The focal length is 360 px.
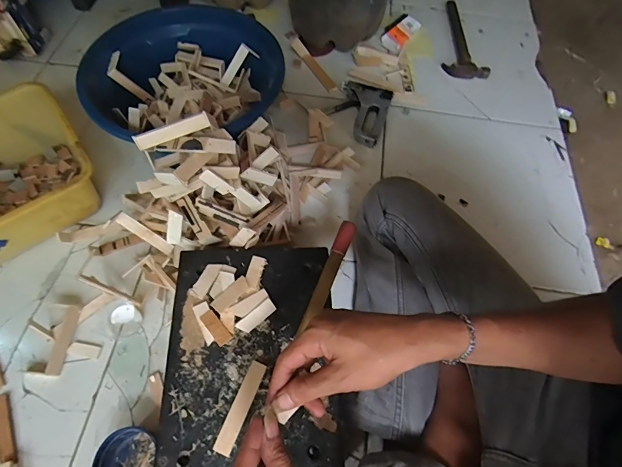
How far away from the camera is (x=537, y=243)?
675 mm

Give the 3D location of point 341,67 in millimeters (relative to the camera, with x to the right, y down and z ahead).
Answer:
(72, -384, 846)

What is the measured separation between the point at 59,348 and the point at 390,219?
21.21 inches

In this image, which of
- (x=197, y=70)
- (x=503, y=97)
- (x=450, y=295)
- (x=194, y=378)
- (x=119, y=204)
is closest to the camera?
(x=194, y=378)

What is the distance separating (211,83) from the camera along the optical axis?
72.4 centimetres

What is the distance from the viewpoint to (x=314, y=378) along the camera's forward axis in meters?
0.305

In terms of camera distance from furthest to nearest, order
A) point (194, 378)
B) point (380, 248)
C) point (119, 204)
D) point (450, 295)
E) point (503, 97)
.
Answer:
point (503, 97)
point (119, 204)
point (380, 248)
point (450, 295)
point (194, 378)

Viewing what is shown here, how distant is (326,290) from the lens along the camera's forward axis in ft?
1.516

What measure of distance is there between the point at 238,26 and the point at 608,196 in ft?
3.063

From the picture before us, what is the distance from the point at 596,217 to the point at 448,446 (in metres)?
0.712

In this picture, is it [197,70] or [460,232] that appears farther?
[197,70]

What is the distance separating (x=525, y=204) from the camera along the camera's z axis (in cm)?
71.4

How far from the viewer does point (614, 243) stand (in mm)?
803

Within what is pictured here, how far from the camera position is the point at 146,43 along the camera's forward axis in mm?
717

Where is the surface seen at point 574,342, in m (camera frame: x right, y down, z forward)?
(0.223, 0.093, 0.307)

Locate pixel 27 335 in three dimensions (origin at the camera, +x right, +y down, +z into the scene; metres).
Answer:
(-0.442, 0.160, 0.557)

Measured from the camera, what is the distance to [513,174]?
75.2 cm

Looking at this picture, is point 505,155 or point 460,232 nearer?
point 460,232

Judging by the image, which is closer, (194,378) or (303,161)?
(194,378)

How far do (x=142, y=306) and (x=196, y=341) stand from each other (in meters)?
0.194

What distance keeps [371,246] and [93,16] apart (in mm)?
907

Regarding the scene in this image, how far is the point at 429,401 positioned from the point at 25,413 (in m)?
0.565

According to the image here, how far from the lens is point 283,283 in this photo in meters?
0.474
